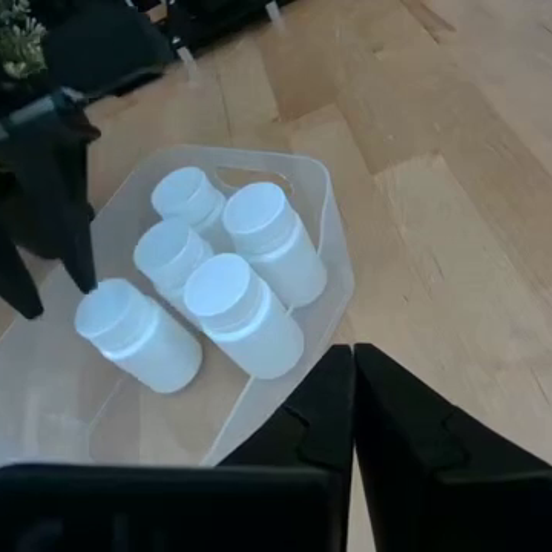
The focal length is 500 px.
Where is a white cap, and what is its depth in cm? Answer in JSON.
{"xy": [174, 250], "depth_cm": 26.5}
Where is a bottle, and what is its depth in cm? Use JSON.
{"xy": [262, 223], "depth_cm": 25.2}
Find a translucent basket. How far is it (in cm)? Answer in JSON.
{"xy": [51, 407], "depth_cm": 33.0}
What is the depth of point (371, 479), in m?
0.084
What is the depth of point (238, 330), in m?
0.242
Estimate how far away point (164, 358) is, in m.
0.273
